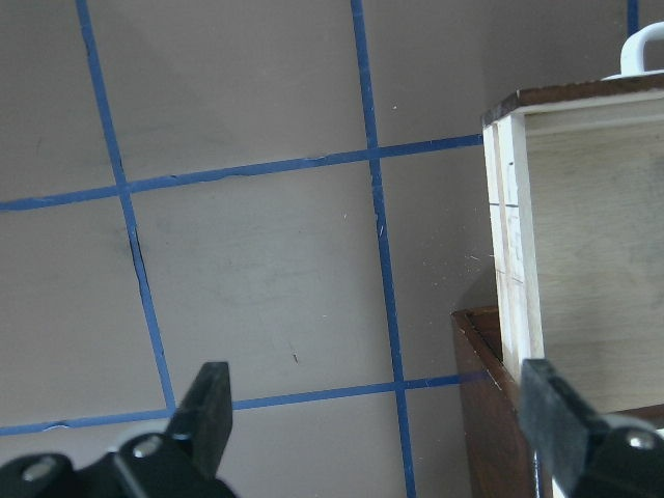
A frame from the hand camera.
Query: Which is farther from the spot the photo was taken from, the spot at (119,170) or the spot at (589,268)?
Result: That's the spot at (119,170).
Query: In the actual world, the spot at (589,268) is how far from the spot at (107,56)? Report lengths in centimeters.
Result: About 43.8 cm, straight-line.
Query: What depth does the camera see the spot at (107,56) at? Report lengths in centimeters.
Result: That's 43.3 cm.
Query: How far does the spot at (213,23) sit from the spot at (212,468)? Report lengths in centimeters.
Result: Roughly 40.4 cm in a straight line.
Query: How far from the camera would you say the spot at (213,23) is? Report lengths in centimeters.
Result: Roughly 42.7 cm from the viewpoint.
